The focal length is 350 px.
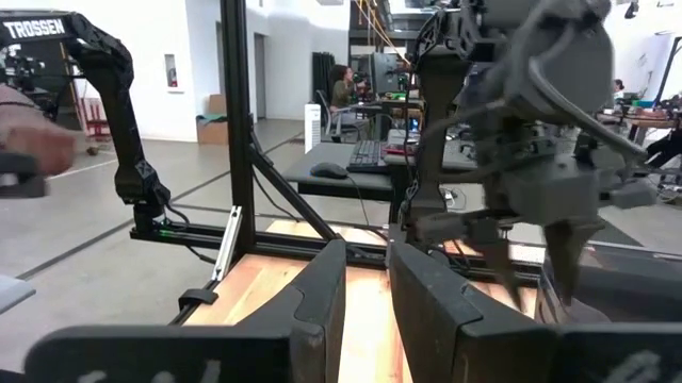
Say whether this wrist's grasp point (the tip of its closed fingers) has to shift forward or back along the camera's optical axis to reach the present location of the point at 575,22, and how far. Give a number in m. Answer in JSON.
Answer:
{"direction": "forward", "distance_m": 0.102}

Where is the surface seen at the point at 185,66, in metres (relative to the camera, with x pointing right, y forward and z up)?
(-2.052, 4.611, 1.690)

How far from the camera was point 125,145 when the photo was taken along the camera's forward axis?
65.8 cm

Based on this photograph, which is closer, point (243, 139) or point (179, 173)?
point (243, 139)

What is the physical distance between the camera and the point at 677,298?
426 mm

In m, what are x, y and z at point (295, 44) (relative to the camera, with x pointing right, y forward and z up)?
(-0.647, 5.164, 2.223)

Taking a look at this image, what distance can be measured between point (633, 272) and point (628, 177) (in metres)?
0.255

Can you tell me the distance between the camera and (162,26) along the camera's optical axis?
4.481 meters

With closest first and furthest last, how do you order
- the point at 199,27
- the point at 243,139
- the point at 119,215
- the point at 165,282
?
the point at 243,139 < the point at 165,282 < the point at 119,215 < the point at 199,27

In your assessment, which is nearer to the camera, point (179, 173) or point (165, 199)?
point (165, 199)

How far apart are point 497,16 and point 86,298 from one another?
2.247 m

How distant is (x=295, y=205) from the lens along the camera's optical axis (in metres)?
0.689

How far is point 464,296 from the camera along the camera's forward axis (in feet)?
0.226

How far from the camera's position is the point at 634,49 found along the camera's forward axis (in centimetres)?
418.7

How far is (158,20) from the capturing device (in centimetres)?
446.6

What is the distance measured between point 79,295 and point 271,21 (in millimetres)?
4538

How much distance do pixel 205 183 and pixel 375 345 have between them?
3.333 metres

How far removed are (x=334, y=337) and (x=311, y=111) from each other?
10.860ft

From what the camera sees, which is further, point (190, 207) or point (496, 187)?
point (190, 207)

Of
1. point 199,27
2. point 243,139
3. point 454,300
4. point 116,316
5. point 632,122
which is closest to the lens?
point 454,300

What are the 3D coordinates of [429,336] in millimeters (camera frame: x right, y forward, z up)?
(20, 75, -32)

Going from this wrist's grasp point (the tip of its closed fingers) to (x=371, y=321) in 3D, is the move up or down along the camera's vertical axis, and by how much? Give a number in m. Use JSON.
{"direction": "down", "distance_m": 0.186}

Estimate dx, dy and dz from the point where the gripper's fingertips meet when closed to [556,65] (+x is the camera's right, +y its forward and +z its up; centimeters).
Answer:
(12.5, 10.3, 9.7)

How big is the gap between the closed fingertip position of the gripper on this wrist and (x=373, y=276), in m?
0.572

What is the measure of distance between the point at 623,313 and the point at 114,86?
854 mm

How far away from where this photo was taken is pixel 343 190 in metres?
1.013

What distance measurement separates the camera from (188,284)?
197.9 cm
